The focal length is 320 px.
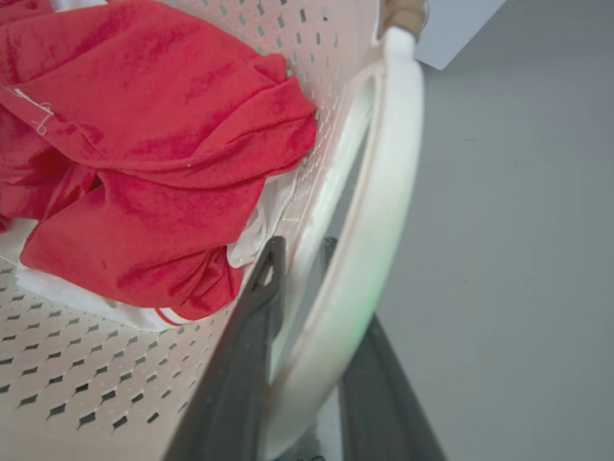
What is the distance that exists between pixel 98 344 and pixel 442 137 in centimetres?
46.3

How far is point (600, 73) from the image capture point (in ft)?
1.532

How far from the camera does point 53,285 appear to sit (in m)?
0.185

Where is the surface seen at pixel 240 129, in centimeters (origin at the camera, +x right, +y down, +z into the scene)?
(-3.7, -5.7, 17.6)

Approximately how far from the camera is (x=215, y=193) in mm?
182

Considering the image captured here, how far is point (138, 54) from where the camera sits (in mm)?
180

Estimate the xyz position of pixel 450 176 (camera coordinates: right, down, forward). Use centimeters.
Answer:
(20.2, -7.6, 44.8)

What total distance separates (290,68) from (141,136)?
108mm

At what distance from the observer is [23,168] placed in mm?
174

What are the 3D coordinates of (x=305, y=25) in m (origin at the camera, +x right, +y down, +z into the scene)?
(-0.001, -0.114, 0.174)

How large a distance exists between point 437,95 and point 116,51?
0.419 meters

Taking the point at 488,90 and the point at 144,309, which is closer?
the point at 144,309

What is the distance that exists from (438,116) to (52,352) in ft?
1.622

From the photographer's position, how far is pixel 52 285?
0.185 meters

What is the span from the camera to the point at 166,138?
17.4cm

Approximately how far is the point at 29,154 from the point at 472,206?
47.9 cm

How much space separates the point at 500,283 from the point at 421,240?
0.118 m

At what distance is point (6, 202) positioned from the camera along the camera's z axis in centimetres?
18.4

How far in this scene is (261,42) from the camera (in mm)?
211

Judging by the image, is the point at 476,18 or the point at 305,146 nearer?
the point at 305,146

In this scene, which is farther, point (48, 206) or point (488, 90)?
point (488, 90)
